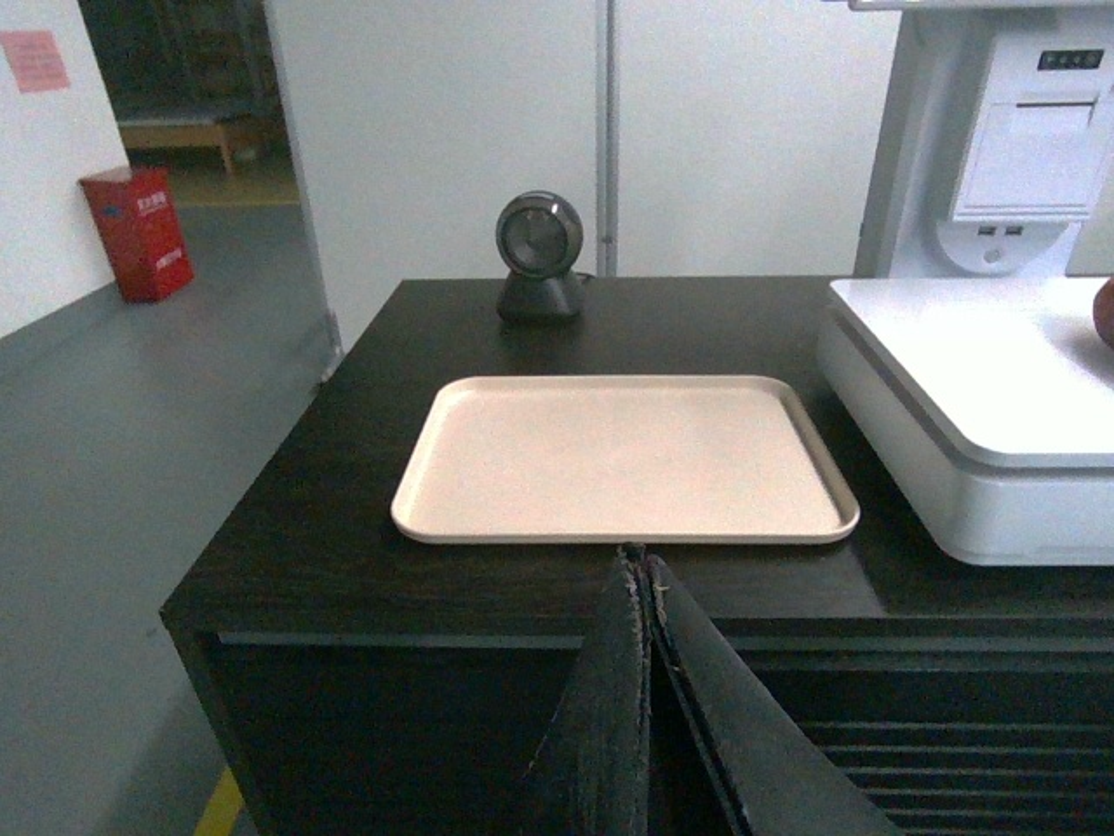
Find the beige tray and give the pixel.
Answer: 627,457
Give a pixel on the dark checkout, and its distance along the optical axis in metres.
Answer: 348,505, 0.484 metres
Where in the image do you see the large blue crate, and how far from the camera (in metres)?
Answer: There isn't a large blue crate in this view.
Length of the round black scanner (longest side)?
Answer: 0.133 metres
